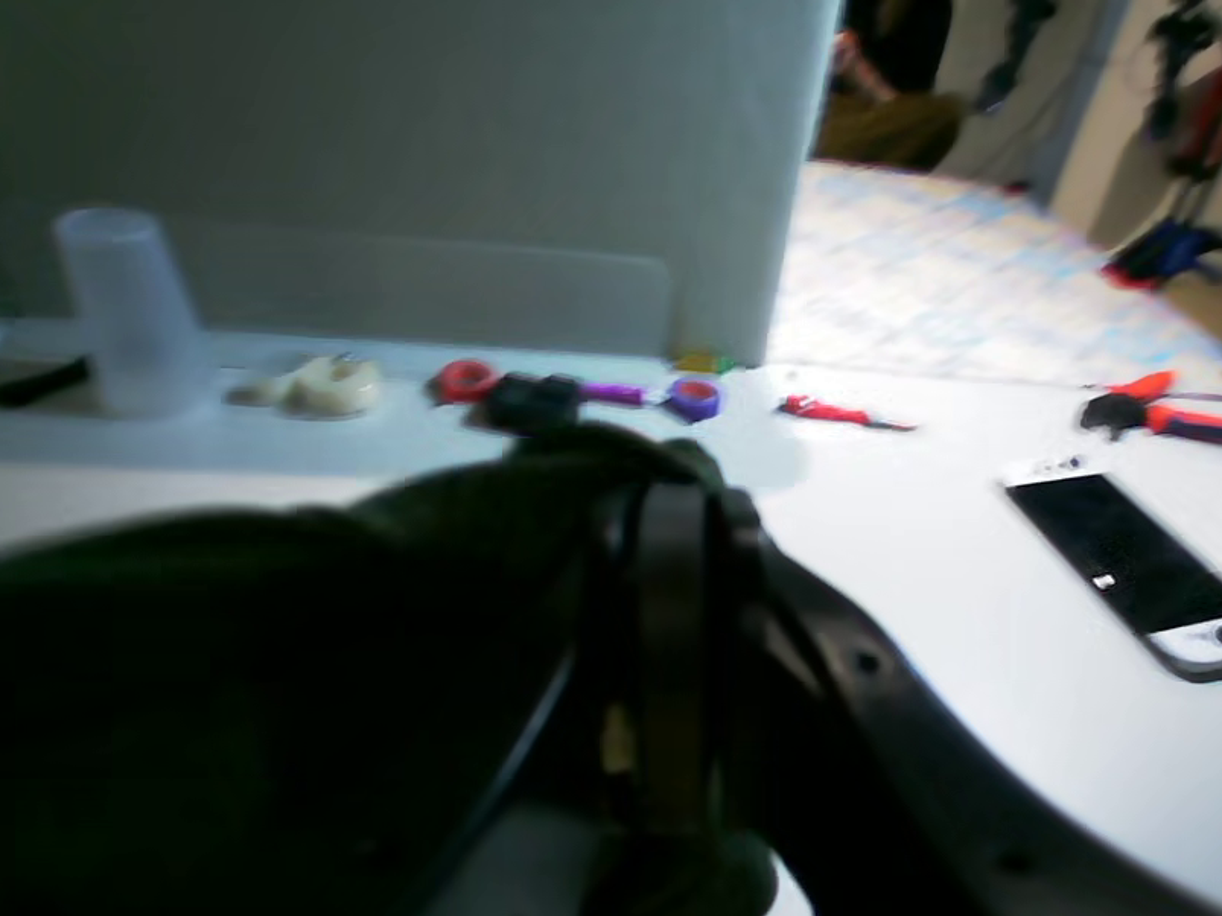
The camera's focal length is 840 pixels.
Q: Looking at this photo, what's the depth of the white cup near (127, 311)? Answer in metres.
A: Maybe 0.576m.
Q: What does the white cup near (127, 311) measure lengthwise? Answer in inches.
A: It comes to about 5.8in.
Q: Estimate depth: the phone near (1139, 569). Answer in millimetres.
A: Approximately 627mm.
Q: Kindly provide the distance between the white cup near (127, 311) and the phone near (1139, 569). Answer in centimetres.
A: Somewhere around 75.2cm.
